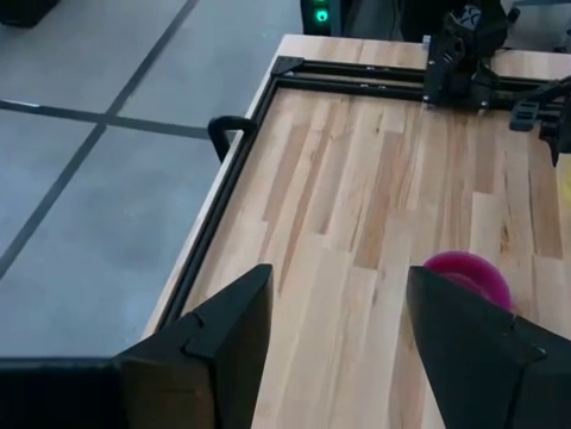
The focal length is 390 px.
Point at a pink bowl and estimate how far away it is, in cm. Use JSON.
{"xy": [460, 267], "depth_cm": 54.1}
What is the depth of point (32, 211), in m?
1.90
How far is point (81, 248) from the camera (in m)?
1.75
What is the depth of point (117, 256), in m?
1.71
